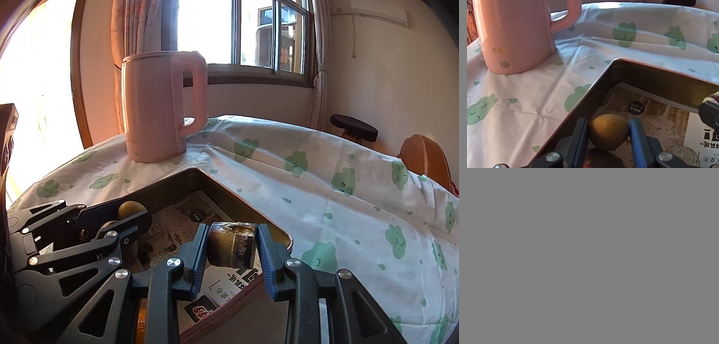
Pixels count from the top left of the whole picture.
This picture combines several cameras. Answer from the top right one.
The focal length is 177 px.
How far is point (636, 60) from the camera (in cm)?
26.9
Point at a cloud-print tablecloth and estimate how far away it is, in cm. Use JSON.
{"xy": [483, 112], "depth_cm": 18.7}
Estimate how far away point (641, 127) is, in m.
0.104
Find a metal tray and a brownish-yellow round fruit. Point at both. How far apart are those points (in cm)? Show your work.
Metal tray: at (642, 70), depth ~ 19.1 cm
Brownish-yellow round fruit: at (609, 131), depth ~ 10.4 cm
Difference in the image plane ~ 5.5 cm
Depth difference = 19.1 - 10.4 = 8.7 cm
Distance = sqrt(difference in the image plane**2 + depth difference**2) = sqrt(5.5**2 + 8.7**2) = 10.3 cm
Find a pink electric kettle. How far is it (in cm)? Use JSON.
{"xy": [518, 6], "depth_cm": 21.6}
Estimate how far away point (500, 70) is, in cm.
24.8
